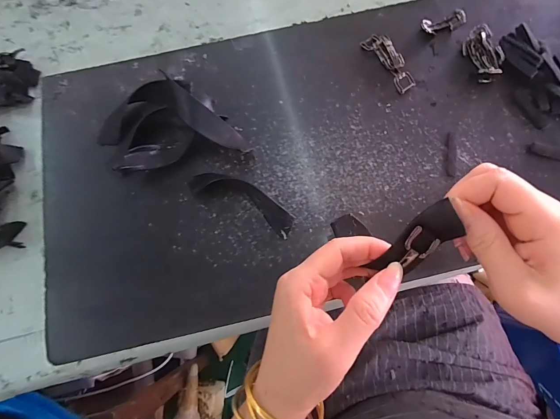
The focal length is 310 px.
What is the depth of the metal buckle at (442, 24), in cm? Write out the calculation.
Endpoints: (421, 29), (466, 15)
True span ≈ 5.2 cm
Apparent span = √((466 - 421)² + (29 - 15)²) = 47 px
Depth = focal length · true span / apparent span = 310 · 5.2 / 47 = 34.3 cm
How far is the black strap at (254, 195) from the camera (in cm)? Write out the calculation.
Endpoints: (193, 176), (293, 225)
True span ≈ 10.7 cm
Apparent span = √((293 - 193)² + (225 - 176)²) = 111 px
Depth = focal length · true span / apparent span = 310 · 10.7 / 111 = 29.9 cm
